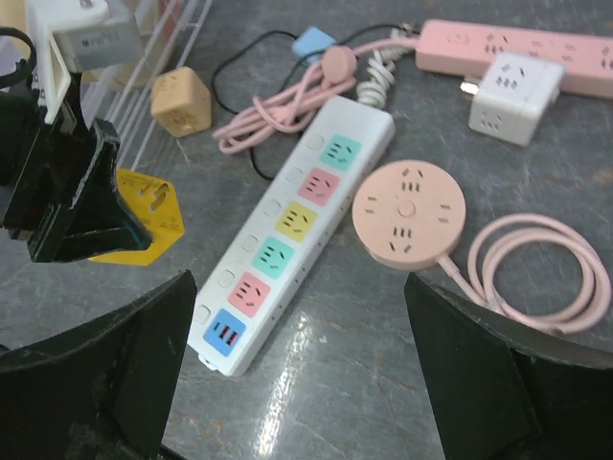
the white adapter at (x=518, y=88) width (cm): 6
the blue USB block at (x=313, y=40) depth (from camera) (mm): 448
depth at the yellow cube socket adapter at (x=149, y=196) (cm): 32
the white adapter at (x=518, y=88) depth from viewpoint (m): 0.32
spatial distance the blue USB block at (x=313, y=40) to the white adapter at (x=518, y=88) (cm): 24
